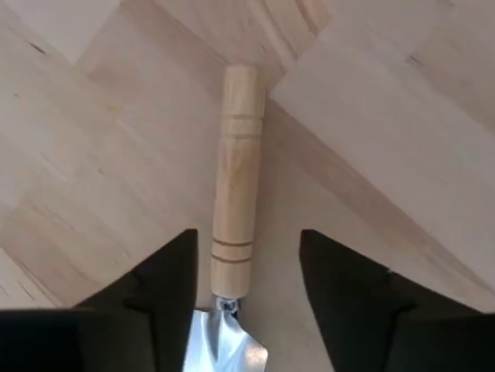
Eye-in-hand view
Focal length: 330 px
Robot, is the wooden-handled silver trowel at column 235, row 164 under 6 centimeters from your finger tips? Answer yes or no.
Yes.
